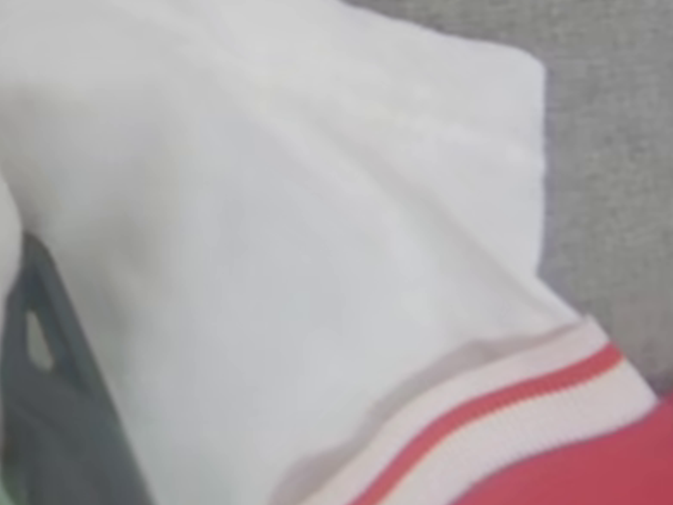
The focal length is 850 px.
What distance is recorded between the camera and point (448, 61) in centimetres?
14.7

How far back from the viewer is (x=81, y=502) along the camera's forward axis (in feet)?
0.22

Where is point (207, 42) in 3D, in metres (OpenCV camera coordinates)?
(-0.017, -0.029, 0.115)

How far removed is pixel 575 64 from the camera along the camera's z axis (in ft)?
0.56

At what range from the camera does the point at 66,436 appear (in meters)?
0.07

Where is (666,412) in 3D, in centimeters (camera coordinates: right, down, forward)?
(5.6, 2.8, 18.1)

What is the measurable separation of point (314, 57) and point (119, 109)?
0.03 metres

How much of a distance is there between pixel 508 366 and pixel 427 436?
0.02 metres

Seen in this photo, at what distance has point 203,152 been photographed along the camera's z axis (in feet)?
0.38

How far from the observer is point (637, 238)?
18.1 centimetres

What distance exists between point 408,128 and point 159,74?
1.74 inches

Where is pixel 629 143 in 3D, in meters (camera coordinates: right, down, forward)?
(0.050, -0.020, 0.179)

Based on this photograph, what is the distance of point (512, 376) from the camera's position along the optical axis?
0.501 ft

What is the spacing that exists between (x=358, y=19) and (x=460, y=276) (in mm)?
43

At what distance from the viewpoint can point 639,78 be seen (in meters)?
0.18

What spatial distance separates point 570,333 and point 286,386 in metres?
0.05

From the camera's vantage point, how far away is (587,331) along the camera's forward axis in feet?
0.53
